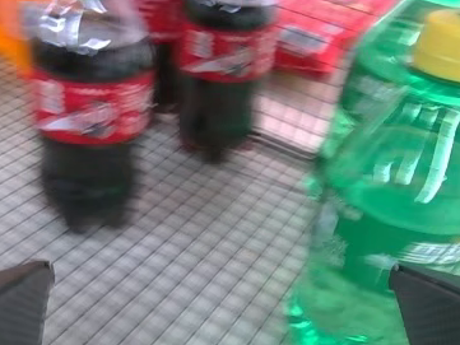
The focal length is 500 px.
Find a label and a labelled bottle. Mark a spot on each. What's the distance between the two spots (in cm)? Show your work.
Label: pixel (75, 112), depth: about 24.7 cm
Labelled bottle: pixel (93, 57), depth: about 23.6 cm
Offset across the image: about 2.5 cm
Depth offset = 24.7 - 23.6 = 1.1 cm
Total distance = sqrt(offset across the image^2 + depth offset^2) = sqrt(2.5^2 + 1.1^2) = 2.7 cm
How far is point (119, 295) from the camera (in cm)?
27.5
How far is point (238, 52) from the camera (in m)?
0.32
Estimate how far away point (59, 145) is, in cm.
25.8
